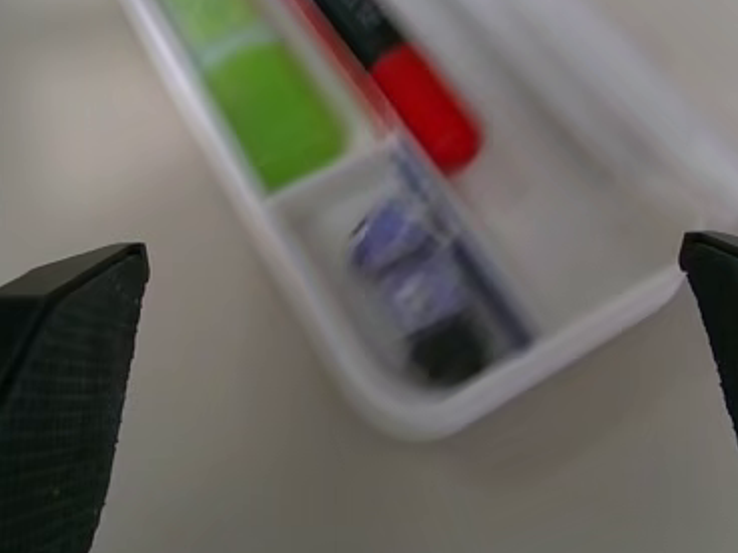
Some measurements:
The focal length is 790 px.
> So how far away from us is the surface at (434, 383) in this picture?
0.16 m
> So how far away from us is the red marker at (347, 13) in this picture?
0.20 m
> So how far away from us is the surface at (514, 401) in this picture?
0.17 m
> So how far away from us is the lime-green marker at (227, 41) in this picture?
0.20 m
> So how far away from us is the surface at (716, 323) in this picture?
0.10 m
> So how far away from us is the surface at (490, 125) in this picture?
0.20 m
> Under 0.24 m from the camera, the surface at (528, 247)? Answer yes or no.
yes
